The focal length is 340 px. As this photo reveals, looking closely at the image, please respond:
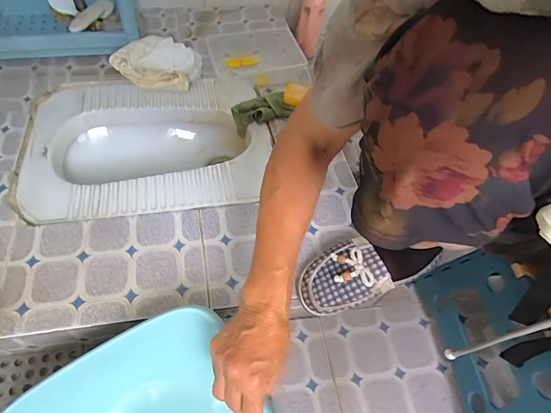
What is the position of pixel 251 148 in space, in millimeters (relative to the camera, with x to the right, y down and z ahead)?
(-51, -119, 700)

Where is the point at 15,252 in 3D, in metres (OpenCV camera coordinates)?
(-0.410, 0.074, 0.497)

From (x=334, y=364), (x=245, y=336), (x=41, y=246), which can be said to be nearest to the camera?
(x=245, y=336)

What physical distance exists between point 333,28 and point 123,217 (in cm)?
44.3

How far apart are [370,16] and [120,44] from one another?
730mm

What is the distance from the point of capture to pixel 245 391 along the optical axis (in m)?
0.347

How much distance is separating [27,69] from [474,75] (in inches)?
35.17

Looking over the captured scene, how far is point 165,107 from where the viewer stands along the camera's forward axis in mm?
726

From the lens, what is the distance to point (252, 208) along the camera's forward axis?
605 mm

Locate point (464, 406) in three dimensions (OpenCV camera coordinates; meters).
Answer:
(0.288, 0.310, 0.562)

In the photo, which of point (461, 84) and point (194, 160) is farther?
point (194, 160)

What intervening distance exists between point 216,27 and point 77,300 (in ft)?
2.619

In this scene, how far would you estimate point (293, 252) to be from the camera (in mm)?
396

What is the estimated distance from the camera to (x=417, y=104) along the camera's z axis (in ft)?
0.583

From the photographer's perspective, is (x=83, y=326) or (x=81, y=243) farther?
(x=81, y=243)

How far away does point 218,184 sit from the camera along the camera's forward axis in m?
0.640

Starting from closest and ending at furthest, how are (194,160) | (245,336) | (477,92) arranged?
1. (477,92)
2. (245,336)
3. (194,160)

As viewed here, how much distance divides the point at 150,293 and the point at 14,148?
0.419 m

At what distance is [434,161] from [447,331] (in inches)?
23.07

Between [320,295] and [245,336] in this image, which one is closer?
[245,336]

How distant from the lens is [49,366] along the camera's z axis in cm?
48.9

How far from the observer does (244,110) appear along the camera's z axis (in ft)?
2.386

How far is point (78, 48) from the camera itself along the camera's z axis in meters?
0.742
